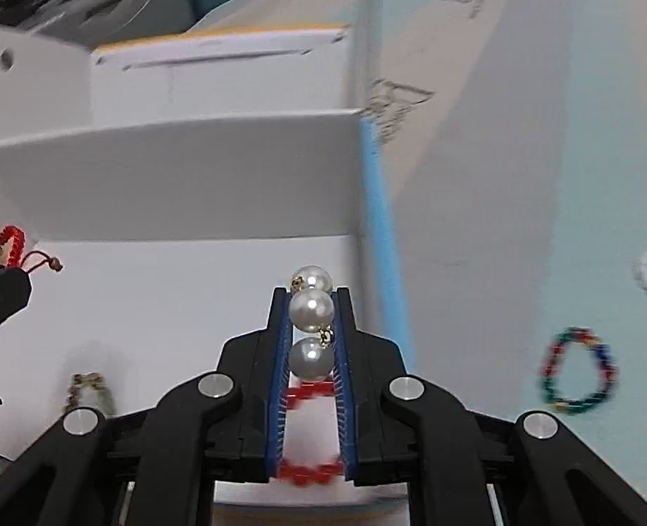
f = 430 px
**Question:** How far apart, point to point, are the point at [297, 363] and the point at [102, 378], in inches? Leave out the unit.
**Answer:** 9.5

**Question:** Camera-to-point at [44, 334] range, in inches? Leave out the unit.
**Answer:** 12.3

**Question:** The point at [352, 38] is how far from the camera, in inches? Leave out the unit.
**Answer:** 18.3

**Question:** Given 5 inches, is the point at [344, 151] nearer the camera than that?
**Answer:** No

